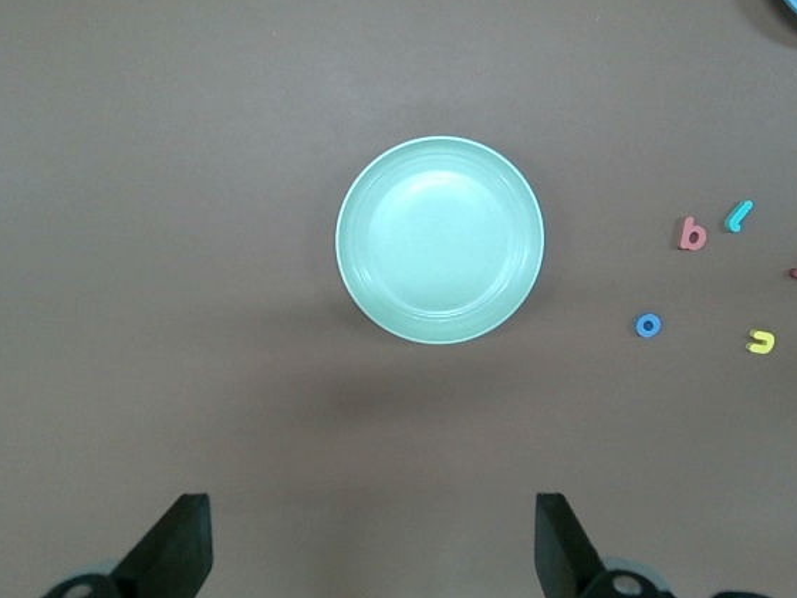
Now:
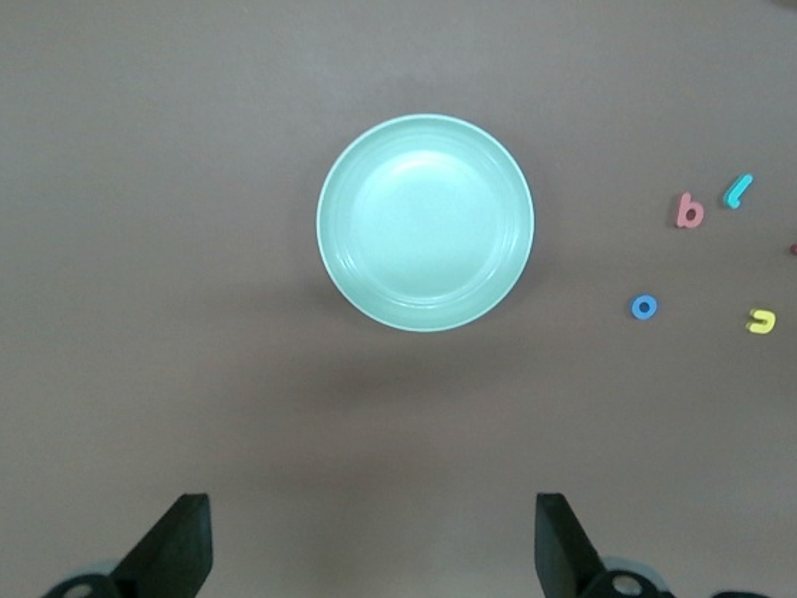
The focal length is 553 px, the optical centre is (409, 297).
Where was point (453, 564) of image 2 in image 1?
[458, 575]
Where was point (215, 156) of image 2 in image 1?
[239, 171]
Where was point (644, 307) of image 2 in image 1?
[648, 325]
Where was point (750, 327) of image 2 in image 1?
[750, 347]
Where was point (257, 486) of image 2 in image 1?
[268, 492]
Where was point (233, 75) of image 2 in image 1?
[260, 95]
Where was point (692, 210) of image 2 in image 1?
[695, 234]
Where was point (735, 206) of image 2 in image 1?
[736, 230]
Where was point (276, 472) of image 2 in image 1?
[286, 479]
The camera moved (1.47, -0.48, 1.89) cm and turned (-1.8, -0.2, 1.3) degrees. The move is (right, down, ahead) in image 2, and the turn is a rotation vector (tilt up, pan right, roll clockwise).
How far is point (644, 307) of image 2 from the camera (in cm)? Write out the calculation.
Same point in image 1: (648, 325)
Lens distortion: small
Corrected for the turn = (648, 325) rotated by (1.8, 0.2, -1.3) degrees = (650, 302)
Parallax in x = 650 − 644 = 6 px, too small to triangulate
Estimated depth ≈ 55.3 cm
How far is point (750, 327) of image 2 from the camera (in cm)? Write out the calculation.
Same point in image 1: (750, 347)
Lens distortion: small
Corrected for the turn = (750, 347) rotated by (1.8, 0.2, -1.3) degrees = (753, 322)
Parallax in y = 322 − 327 = -5 px, too small to triangulate
Estimated depth ≈ 55.9 cm
